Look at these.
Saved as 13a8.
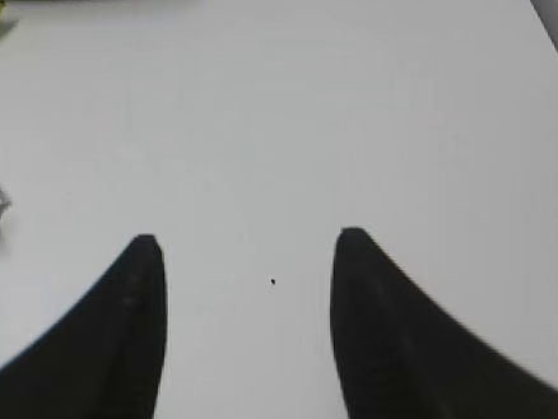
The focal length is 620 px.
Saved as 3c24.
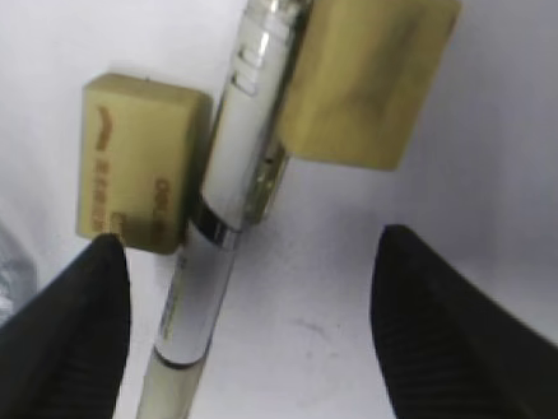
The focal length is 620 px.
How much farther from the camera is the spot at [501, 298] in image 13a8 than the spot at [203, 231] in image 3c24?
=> 9.7 in
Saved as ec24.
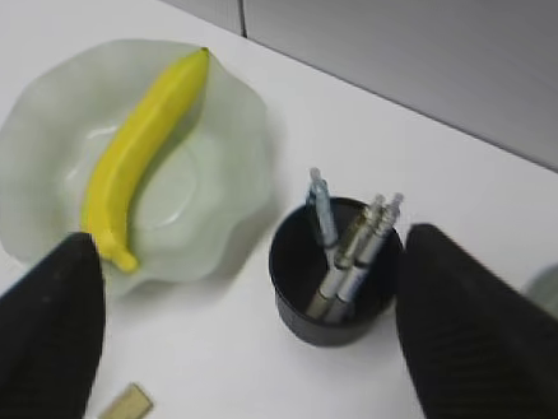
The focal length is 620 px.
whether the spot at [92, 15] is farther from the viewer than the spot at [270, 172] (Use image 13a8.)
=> yes
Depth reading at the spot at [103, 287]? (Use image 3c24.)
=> roughly 4.0 in
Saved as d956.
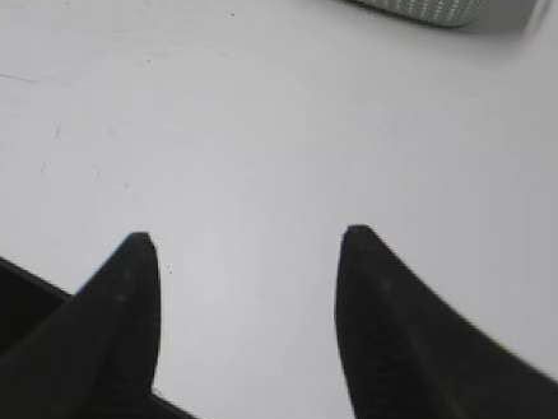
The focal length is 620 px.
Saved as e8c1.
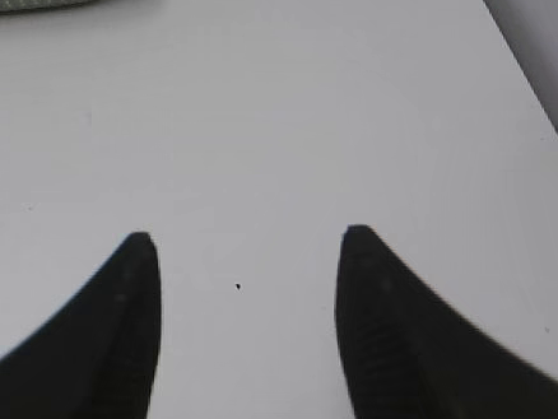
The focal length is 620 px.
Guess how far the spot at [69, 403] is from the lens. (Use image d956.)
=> roughly 2.7 in
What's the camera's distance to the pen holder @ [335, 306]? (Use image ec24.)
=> roughly 17.1 in
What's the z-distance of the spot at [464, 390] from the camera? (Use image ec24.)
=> roughly 3.8 in
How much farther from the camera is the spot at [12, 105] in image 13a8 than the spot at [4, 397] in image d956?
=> 14.2 in
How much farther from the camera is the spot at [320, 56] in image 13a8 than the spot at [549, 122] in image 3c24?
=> 13.7 in
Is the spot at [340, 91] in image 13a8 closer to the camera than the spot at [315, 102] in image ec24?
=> yes
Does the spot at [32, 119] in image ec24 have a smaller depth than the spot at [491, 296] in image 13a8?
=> no
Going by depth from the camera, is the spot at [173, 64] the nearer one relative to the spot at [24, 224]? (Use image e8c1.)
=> no
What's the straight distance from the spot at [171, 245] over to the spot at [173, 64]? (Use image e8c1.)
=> roughly 6.2 in
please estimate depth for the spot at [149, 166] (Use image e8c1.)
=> roughly 16.3 in
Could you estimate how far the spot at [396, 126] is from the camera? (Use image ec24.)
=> roughly 20.8 in
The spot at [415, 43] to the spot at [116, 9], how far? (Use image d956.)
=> roughly 9.8 in
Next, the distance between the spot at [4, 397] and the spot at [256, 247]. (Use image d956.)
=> roughly 12.6 in
